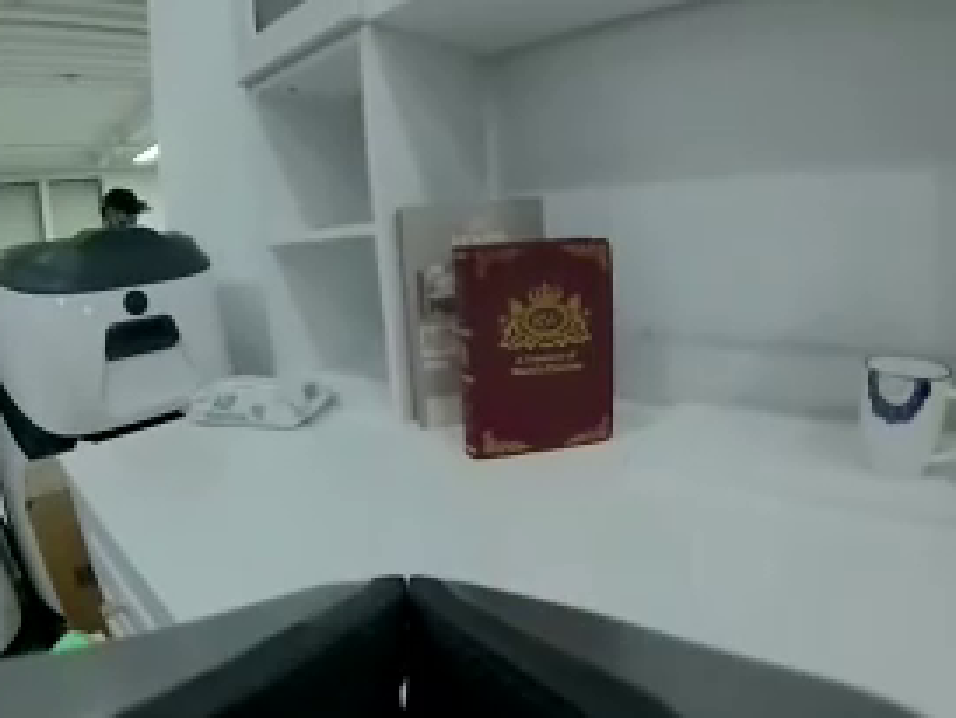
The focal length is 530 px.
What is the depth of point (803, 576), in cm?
28.2
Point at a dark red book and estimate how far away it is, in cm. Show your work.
Location: (530, 348)
Edges: (459, 350), (610, 344)
Apparent size = √((610 − 459)² + (350 − 344)²) = 151 px
Real size ≈ 16.2 cm
Depth = focal length × real size / apparent size = 530 × 16.2 / 151 = 56.9 cm
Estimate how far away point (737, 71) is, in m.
0.528
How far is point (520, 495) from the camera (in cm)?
46.0
